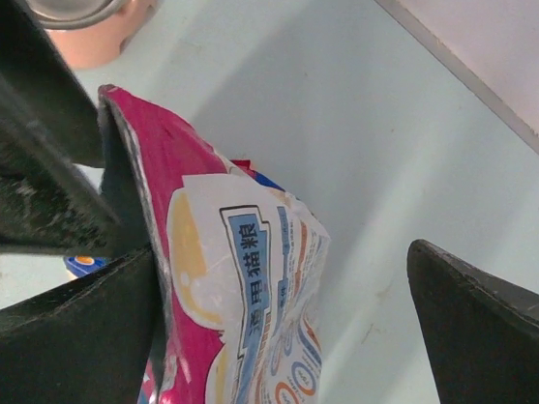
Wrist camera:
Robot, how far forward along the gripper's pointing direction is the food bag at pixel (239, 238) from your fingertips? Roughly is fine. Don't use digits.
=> Two centimetres.
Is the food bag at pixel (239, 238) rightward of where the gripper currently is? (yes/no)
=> No.
